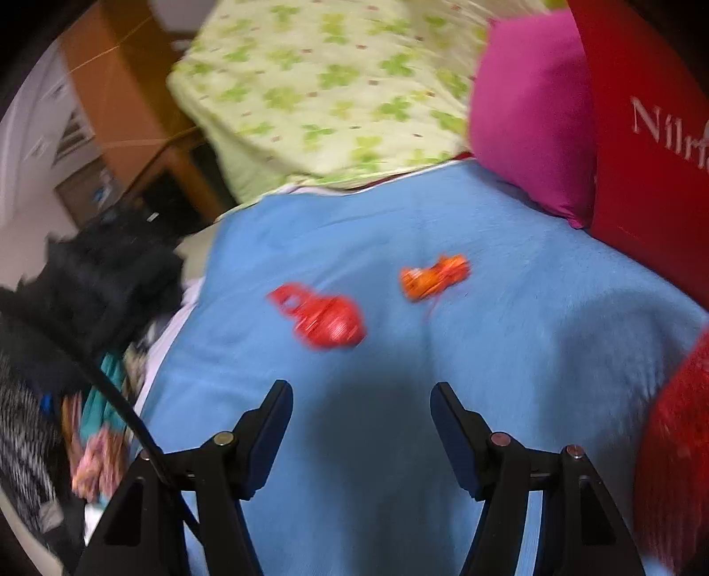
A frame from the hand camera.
The depth of pixel (x=199, y=297) is 57.0 cm.
As the crow flies, pixel (x=594, y=304) to pixel (x=374, y=114) is 76.9 cm.
The camera is separated from pixel (x=360, y=108) by 65.9 cm.
The Euclidean distance from pixel (x=234, y=130) to pixel (x=295, y=255) measures 60.8 cm.
Comparing pixel (x=234, y=130) and pixel (x=594, y=304), the more distant object is pixel (x=234, y=130).
In camera coordinates, pixel (x=227, y=222) has a depth of 63.1 cm.
Pixel (x=295, y=255) has a depth from the camera of 49.1 cm.
